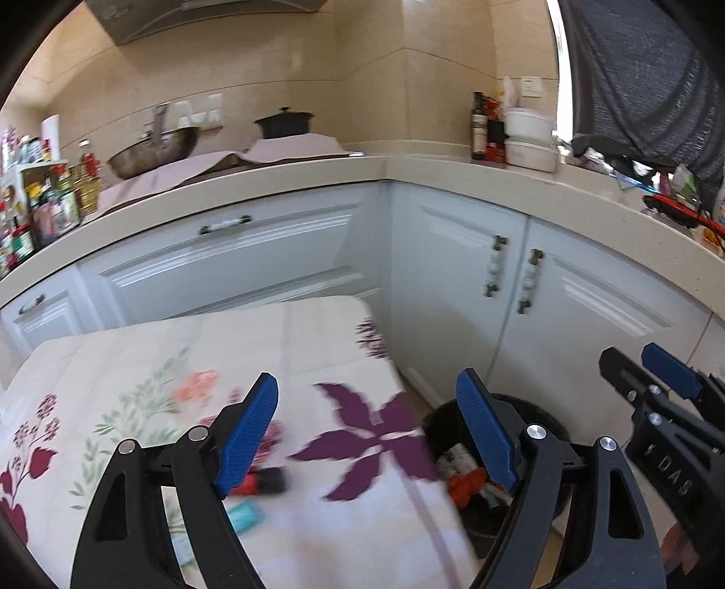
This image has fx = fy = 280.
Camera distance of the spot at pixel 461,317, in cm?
60.8 cm
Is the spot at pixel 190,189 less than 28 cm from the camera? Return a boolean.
False
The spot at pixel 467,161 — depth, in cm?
77.6 cm
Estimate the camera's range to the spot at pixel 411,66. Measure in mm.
594 mm
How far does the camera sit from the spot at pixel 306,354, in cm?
29.8 cm
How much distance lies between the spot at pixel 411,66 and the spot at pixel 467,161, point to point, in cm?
36.1 cm
